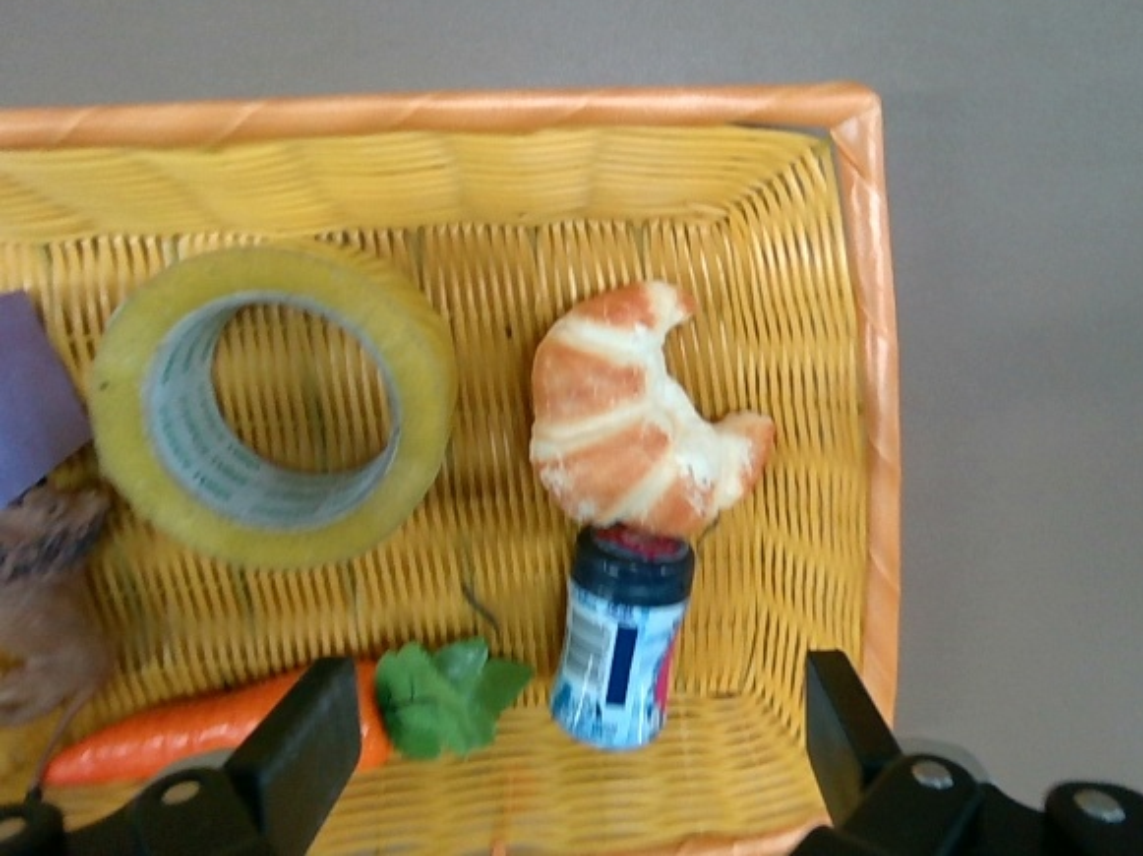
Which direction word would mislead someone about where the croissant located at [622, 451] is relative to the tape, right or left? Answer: Left
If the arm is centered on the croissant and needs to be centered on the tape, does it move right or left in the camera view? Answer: Left
